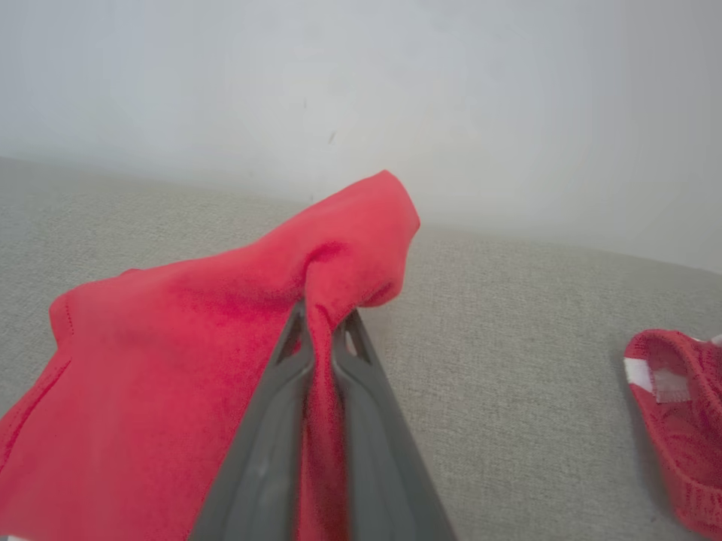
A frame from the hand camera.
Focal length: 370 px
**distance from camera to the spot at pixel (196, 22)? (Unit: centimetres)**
I'd say 38.7 cm.

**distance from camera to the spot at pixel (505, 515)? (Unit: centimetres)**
I'd say 15.6 cm.

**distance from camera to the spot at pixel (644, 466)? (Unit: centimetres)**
I'd say 17.7 cm.

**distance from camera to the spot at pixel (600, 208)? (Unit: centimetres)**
I'd say 42.8 cm.

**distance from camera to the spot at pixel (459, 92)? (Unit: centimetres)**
I'd say 38.4 cm.

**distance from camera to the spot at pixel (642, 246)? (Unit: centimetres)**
I'd say 44.6 cm.

